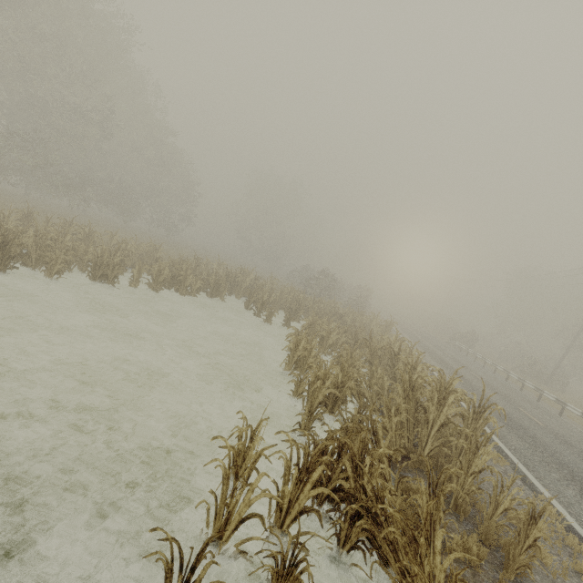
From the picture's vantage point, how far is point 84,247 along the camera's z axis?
11.9 meters

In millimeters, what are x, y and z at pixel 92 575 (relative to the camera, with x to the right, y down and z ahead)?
(-2175, 3101, 3186)

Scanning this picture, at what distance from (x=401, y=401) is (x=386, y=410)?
46 centimetres

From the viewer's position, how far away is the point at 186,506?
14.2 feet

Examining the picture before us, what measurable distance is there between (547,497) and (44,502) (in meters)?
9.47

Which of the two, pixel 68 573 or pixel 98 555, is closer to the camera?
pixel 68 573

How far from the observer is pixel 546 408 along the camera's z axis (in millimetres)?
16750

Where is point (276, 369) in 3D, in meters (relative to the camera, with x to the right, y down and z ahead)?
(-0.56, 2.90, 10.85)

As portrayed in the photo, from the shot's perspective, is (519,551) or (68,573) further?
(519,551)

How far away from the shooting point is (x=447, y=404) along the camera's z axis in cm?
611

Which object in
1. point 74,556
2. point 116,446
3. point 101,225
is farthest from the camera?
point 101,225

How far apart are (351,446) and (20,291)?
36.9 ft

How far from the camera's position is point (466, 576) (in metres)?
3.91

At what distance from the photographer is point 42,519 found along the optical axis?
3529 millimetres

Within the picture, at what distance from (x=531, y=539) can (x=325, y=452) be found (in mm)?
2930

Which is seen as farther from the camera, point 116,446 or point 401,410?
point 401,410

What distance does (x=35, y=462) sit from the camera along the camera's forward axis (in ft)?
13.8

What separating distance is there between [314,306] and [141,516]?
1529 centimetres

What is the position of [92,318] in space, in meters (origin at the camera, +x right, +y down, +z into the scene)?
(-6.53, 0.88, 9.56)

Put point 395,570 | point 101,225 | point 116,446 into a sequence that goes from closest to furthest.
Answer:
point 395,570, point 116,446, point 101,225

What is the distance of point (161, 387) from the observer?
23.3 ft

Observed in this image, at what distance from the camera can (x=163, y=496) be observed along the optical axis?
4375 mm
